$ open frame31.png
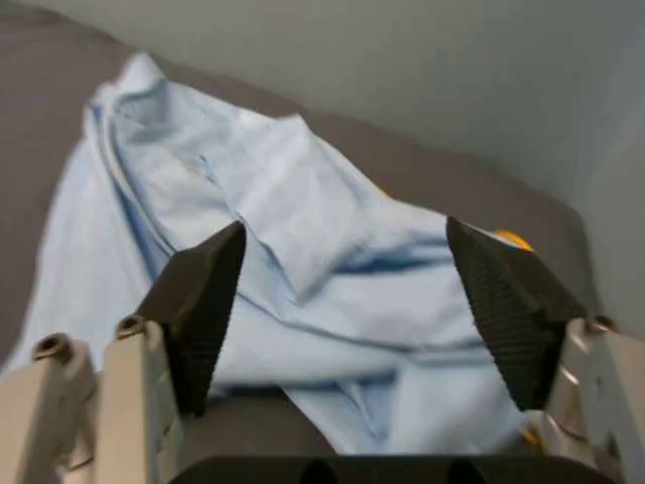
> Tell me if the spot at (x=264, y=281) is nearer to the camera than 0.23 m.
No
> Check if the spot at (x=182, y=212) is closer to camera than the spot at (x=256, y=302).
No
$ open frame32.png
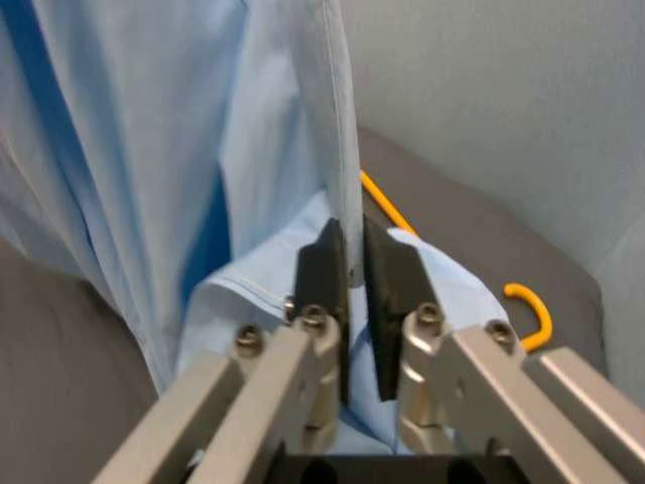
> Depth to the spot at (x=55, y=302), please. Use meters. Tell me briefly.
Looks like 0.283 m.
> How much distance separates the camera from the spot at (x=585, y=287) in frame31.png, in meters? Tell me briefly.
0.412 m.
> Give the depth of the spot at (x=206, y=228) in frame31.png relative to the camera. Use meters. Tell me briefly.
Looks like 0.346 m.
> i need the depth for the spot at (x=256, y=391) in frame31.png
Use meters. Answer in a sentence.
The depth is 0.300 m.
